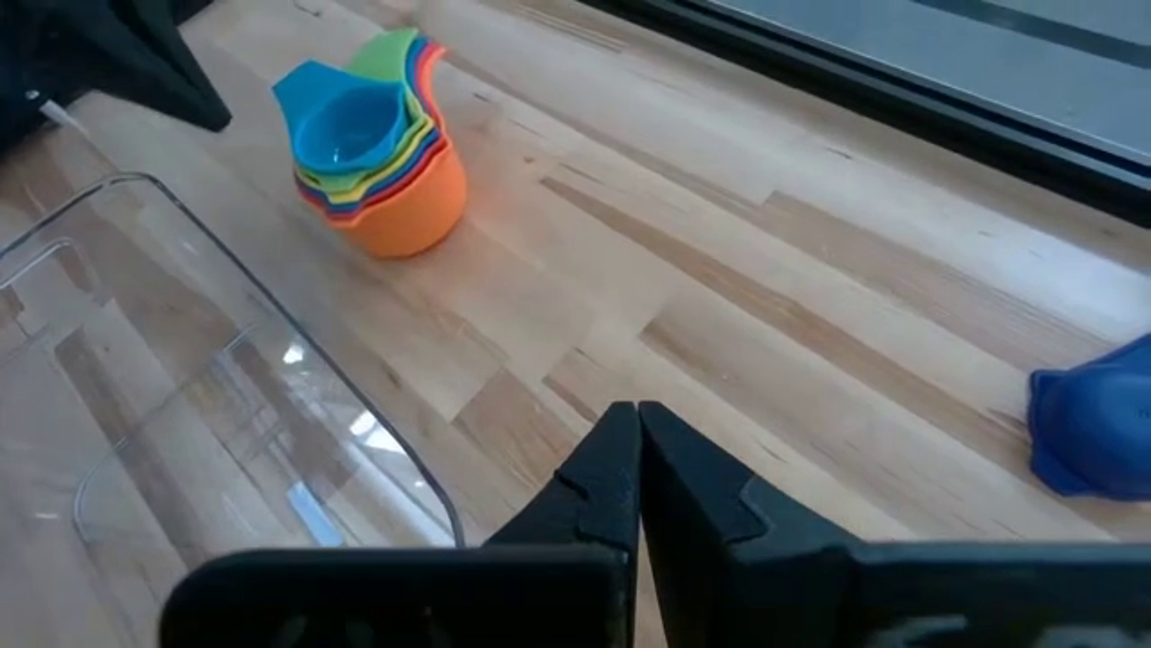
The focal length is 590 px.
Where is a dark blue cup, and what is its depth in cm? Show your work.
Location: (1092, 432)
Opposite edges: (1088, 362), (1088, 495)
Apparent size = 495 - 362 = 133 px
Real size ~ 5.4 cm
Distance from the camera = focal length * real size / apparent size = 590 * 5.4 / 133 = 24.0 cm
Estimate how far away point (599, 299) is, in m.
0.305
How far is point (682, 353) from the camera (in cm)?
28.3
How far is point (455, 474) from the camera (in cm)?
27.5
